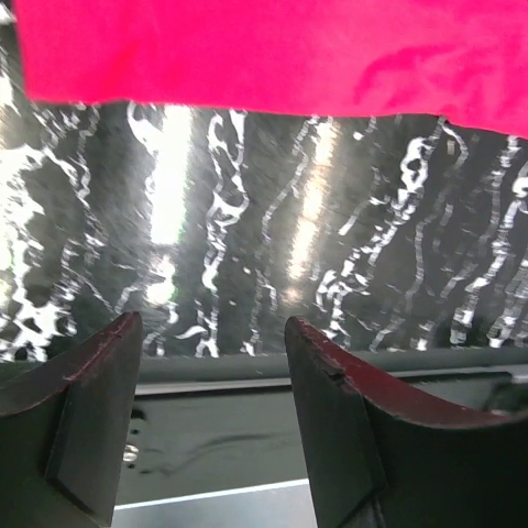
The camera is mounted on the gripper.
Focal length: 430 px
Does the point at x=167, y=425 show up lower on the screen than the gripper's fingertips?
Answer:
yes
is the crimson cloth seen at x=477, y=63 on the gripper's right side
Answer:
yes
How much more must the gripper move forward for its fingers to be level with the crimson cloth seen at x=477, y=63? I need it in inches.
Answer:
9.3 inches
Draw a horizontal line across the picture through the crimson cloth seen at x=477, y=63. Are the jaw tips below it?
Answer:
yes
